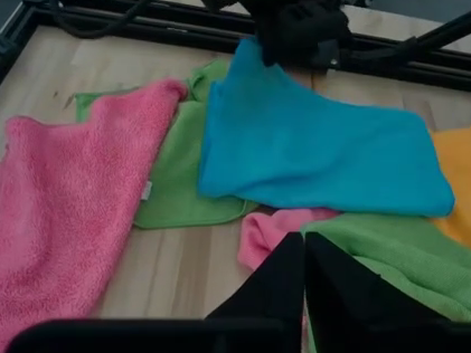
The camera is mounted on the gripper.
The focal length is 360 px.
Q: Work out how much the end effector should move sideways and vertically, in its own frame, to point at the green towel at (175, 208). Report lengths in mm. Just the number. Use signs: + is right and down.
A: (-115, 90)
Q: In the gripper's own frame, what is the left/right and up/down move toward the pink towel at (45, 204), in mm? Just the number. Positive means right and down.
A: (-226, 73)
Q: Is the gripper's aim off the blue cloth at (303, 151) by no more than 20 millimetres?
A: no
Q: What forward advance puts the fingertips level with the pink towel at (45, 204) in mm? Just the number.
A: 214
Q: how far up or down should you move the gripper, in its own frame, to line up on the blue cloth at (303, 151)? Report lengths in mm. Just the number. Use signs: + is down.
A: 51
